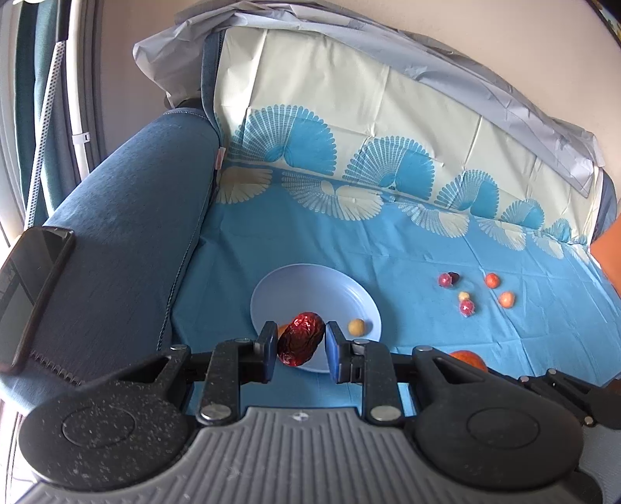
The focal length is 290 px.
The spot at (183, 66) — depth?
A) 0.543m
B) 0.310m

A

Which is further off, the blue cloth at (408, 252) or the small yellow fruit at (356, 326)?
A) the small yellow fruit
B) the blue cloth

B

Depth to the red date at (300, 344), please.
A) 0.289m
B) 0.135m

B

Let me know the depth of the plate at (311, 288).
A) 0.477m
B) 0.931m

A

